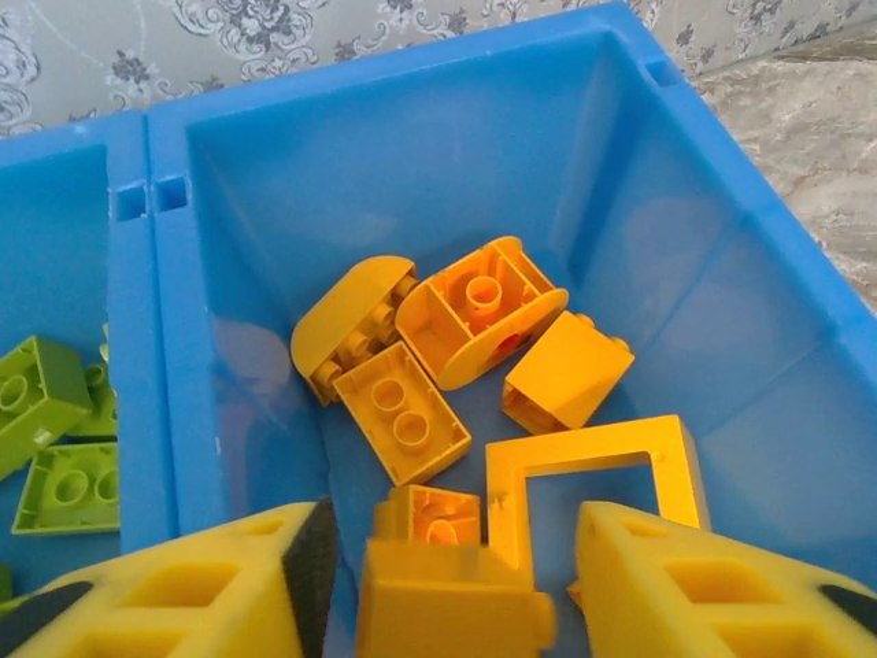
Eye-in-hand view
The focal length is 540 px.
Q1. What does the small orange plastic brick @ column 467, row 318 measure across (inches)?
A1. 2.3 inches.

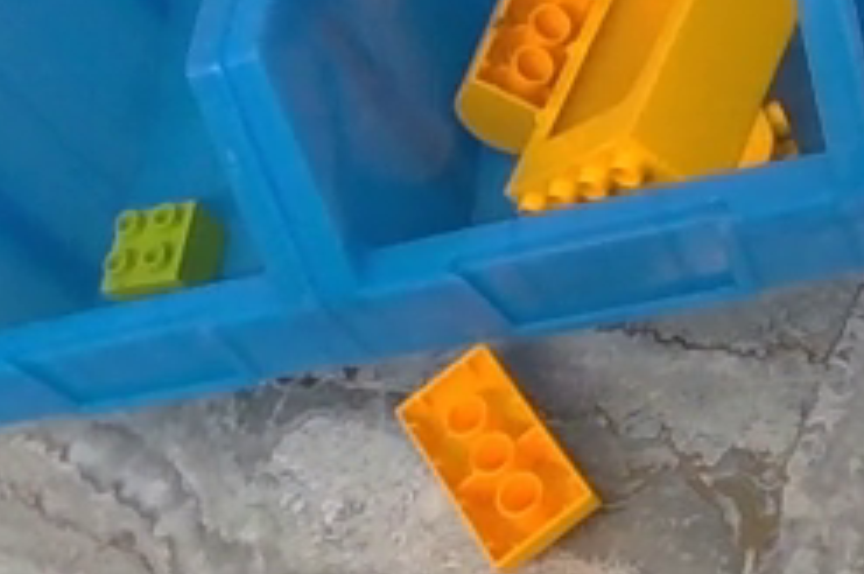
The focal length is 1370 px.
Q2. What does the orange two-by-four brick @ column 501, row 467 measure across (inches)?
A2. 1.2 inches.

